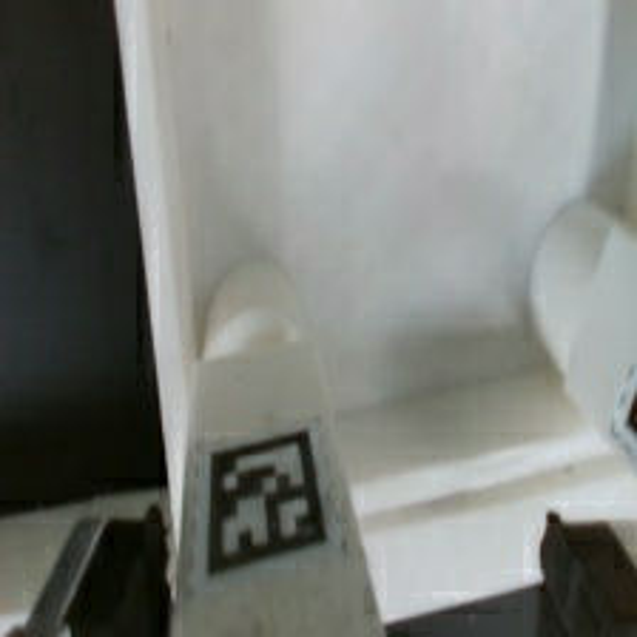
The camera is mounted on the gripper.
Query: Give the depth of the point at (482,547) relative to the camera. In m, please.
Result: 0.150
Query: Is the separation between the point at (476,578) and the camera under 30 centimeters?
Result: Yes.
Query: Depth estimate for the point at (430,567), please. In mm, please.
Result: 148
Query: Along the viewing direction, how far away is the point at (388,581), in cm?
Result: 14.7
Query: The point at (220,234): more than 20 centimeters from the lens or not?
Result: No.
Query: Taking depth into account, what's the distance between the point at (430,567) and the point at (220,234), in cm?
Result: 9.2
